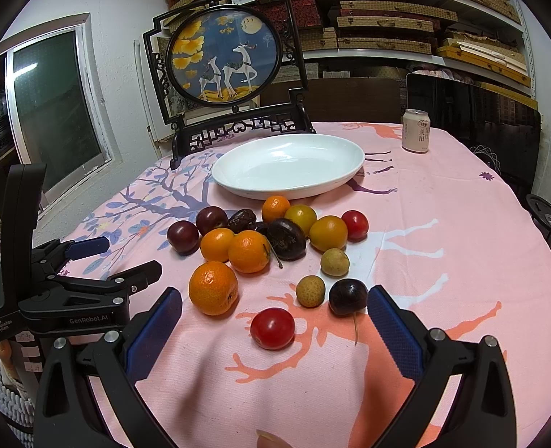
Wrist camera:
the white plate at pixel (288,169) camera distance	15.1 inches
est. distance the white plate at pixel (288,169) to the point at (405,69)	46.9 inches
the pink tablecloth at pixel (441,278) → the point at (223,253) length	8.4 inches
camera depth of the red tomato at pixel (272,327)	5.4 inches
